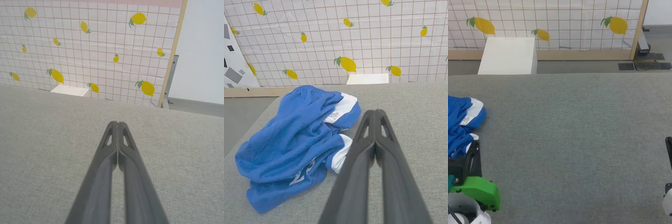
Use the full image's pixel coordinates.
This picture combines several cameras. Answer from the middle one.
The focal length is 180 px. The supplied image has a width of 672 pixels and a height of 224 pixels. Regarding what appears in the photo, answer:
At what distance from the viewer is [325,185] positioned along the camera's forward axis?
251 mm

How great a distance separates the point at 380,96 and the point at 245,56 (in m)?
0.927

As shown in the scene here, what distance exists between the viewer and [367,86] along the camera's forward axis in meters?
0.443

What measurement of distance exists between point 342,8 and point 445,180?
79.5cm

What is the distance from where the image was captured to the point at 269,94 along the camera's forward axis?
3.943 ft

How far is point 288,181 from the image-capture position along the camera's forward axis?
246mm

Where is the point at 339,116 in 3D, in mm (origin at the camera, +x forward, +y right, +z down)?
(281, 7, 7)

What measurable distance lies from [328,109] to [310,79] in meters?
0.806

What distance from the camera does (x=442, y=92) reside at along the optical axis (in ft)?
1.167

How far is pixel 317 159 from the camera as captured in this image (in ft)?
0.804

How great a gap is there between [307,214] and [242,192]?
0.113 metres

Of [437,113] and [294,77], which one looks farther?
[294,77]

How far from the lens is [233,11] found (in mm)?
889

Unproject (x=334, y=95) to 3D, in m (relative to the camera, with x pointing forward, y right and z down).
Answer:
(0.307, -0.002, -0.030)

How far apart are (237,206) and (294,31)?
81.8cm

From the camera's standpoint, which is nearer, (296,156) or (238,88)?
(296,156)

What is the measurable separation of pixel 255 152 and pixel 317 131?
0.081m

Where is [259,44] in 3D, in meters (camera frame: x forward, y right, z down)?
(0.977, -0.399, -0.358)

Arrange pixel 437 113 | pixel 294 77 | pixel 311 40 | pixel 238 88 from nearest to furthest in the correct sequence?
1. pixel 437 113
2. pixel 311 40
3. pixel 294 77
4. pixel 238 88

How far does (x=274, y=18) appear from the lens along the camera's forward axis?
868mm

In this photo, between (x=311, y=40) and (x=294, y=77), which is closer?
(x=311, y=40)

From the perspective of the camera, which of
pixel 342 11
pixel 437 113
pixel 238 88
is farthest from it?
pixel 238 88

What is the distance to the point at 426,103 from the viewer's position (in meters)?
0.336
